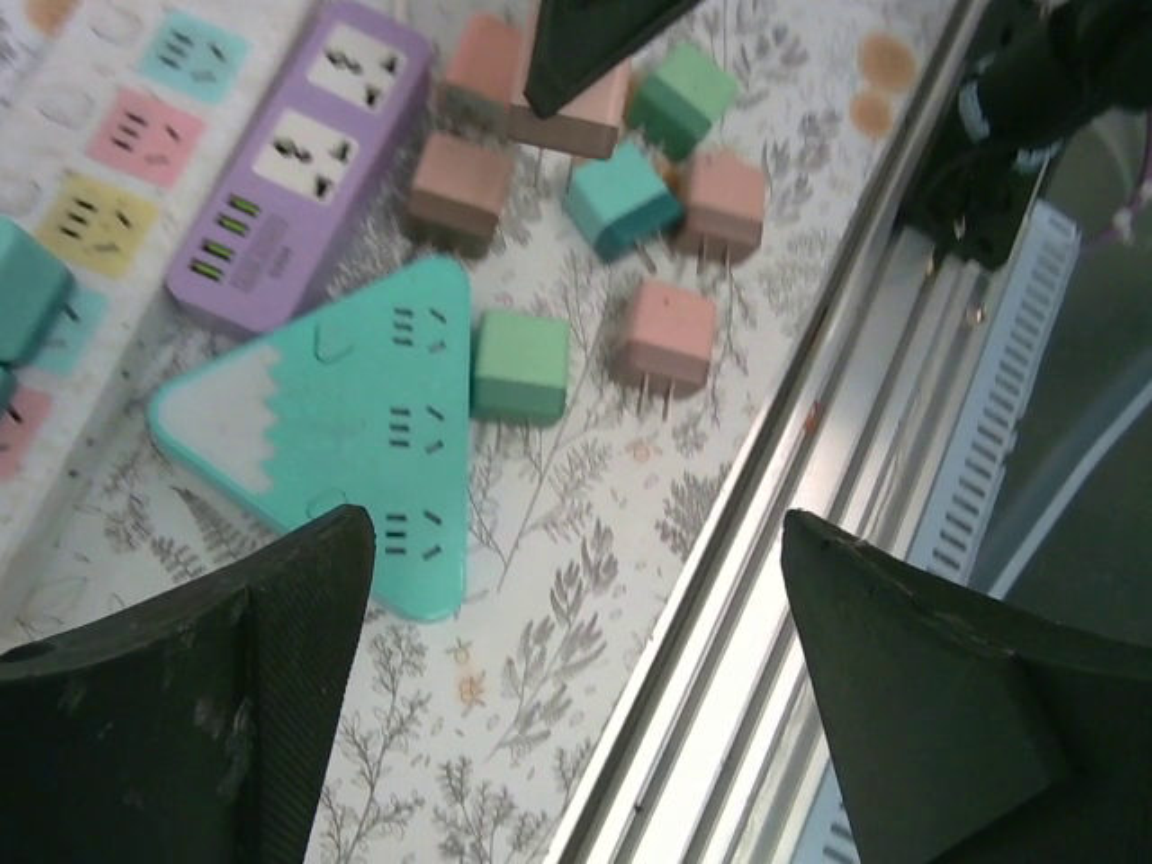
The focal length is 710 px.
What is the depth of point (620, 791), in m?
0.308
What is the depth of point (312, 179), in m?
0.294
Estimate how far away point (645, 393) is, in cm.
33.6
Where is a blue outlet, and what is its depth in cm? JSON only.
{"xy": [193, 54], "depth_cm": 29.2}
